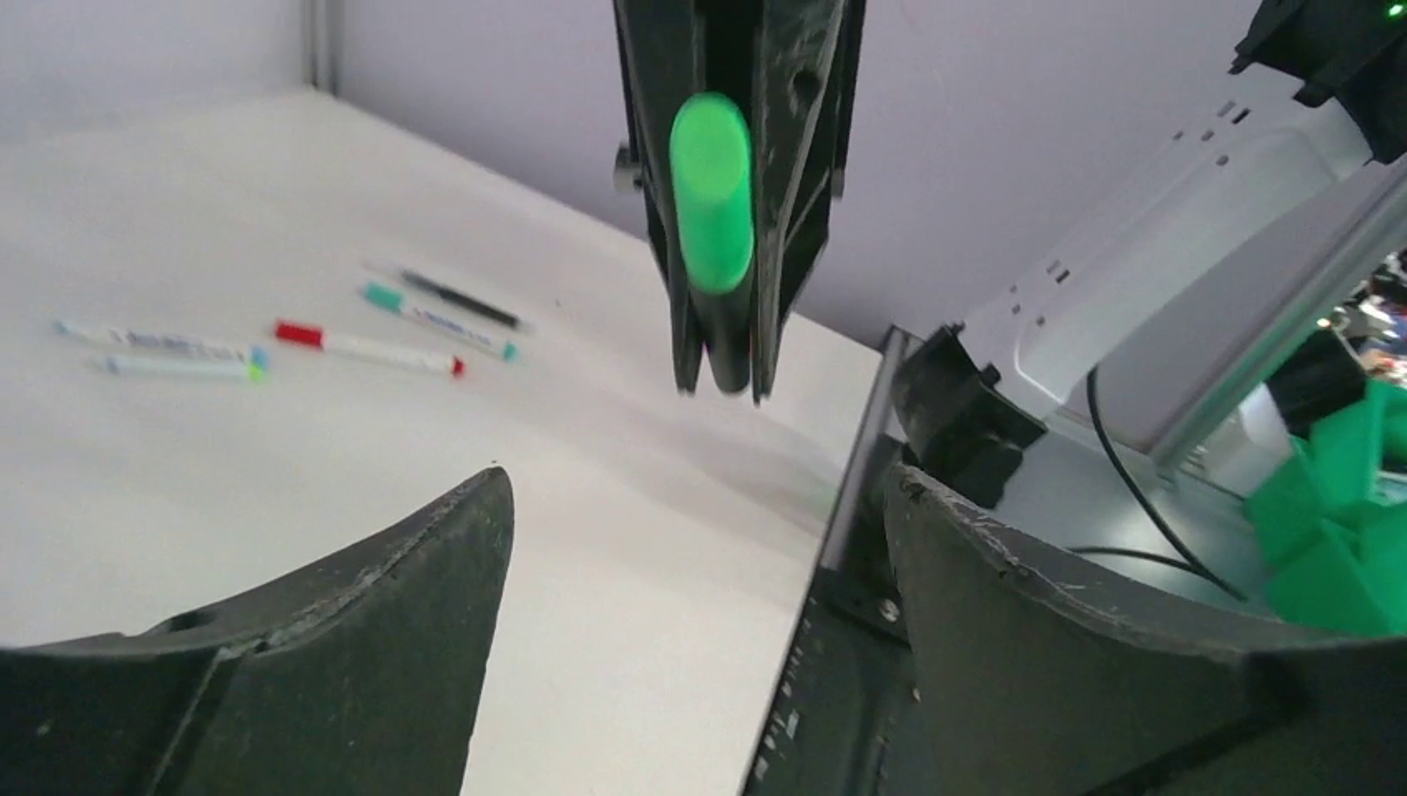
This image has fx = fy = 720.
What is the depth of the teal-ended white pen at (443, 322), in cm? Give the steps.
Actual size ≈ 12.7 cm
Edges: (363, 288), (516, 353)
Apparent size = √((516 − 363)² + (353 − 288)²) = 166 px
Depth = focal length × actual size ÷ apparent size = 720 × 12.7 ÷ 166 = 55.1 cm
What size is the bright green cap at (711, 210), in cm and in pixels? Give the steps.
Actual size ≈ 4.4 cm
Edges: (709, 93), (714, 292)
Apparent size = √((714 − 709)² + (292 − 93)²) = 199 px
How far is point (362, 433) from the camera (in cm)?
43.4
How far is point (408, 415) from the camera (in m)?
0.460
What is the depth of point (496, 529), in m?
0.137
